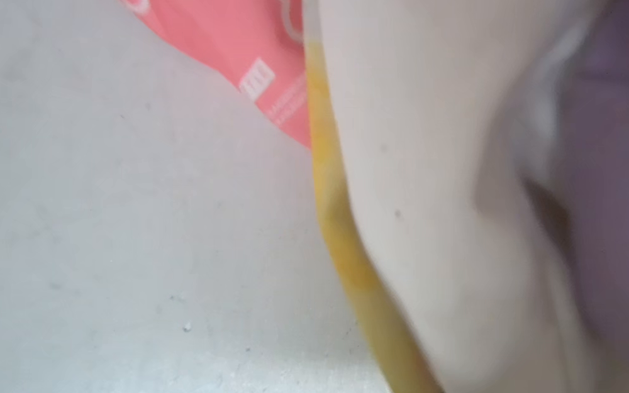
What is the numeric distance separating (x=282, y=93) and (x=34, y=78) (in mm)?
88

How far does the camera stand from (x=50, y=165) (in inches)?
6.16

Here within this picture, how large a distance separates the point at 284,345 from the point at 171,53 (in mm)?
96

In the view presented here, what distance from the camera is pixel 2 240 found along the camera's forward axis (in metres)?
0.158

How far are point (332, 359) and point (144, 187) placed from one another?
0.258 ft

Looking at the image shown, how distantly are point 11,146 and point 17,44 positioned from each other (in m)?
0.030

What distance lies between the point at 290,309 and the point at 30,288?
0.252 feet

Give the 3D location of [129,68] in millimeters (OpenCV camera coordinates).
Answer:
(-56, -39, 153)

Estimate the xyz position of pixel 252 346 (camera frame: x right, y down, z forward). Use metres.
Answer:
(-0.017, 0.044, 0.148)

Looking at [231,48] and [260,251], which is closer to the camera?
[231,48]

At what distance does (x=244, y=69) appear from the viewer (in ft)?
0.381

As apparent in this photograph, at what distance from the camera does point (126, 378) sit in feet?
0.502

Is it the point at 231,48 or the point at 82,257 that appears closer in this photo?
the point at 231,48

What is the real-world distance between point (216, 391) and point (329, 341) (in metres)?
0.037

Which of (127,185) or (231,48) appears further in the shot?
(127,185)

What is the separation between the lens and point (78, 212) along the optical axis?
15.5cm

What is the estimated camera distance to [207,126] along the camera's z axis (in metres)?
0.150

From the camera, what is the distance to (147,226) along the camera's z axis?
15.2 cm

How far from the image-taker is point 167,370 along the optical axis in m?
0.151

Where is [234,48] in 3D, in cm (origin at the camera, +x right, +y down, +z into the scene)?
(-1.9, -3.6, 11.4)

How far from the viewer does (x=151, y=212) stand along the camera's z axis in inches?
5.99
